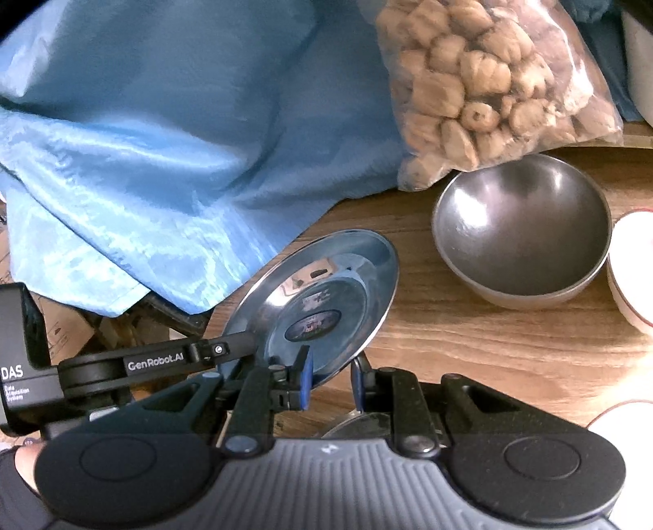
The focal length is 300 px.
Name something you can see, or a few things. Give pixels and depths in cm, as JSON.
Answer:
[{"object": "steel plate", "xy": [323, 302], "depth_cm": 19.7}, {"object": "metal bowl", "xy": [523, 237], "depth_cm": 17.9}, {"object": "wooden table", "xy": [469, 347], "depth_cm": 18.8}]

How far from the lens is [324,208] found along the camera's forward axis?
0.33 metres

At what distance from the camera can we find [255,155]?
0.995 feet

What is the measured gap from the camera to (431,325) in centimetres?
21.2

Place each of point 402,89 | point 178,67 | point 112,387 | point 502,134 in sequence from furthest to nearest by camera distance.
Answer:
point 178,67 → point 402,89 → point 502,134 → point 112,387

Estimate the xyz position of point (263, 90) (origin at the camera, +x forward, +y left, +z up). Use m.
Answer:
(0.239, 0.062, 0.181)

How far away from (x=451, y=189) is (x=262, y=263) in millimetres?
234

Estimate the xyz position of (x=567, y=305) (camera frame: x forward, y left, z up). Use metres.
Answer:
(0.159, -0.163, -0.016)

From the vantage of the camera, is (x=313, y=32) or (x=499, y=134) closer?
(x=499, y=134)

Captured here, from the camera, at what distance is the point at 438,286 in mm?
224

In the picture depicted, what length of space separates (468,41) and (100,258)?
0.36 metres

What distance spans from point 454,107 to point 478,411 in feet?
0.51

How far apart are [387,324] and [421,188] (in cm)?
10.7

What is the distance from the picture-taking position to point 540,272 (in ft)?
0.54

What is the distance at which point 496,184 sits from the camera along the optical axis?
18.2cm

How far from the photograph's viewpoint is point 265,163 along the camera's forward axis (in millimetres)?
316

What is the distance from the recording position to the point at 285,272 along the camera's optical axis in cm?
22.2

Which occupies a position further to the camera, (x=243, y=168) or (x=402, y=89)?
(x=243, y=168)
